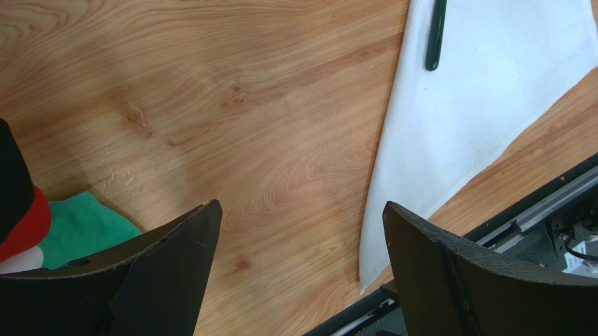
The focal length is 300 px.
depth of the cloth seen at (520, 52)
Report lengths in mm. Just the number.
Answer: 385
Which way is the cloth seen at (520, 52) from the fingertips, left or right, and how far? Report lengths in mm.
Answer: 277 to the right
